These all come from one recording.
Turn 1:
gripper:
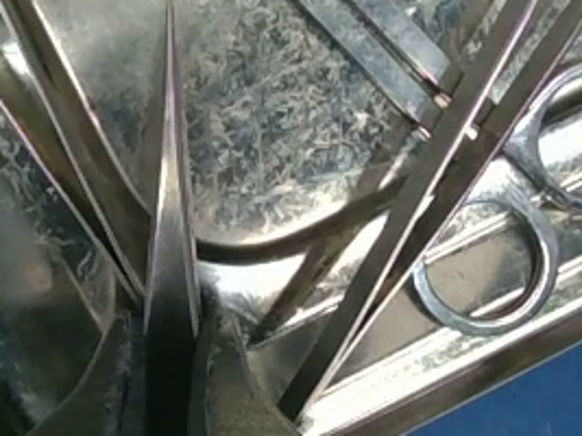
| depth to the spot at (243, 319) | 15 cm |
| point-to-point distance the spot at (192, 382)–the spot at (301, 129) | 5 cm |
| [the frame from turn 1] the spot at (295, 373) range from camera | 15 cm |
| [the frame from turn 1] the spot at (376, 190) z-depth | 15 cm |
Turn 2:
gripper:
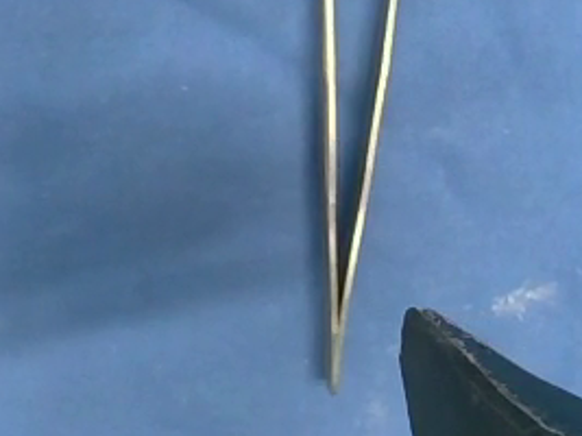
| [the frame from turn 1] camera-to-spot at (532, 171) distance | 15 cm |
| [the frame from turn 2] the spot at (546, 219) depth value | 20 cm |
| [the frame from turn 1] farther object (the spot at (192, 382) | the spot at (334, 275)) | The spot at (334, 275) |
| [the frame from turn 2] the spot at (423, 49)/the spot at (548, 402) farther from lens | The spot at (423, 49) |
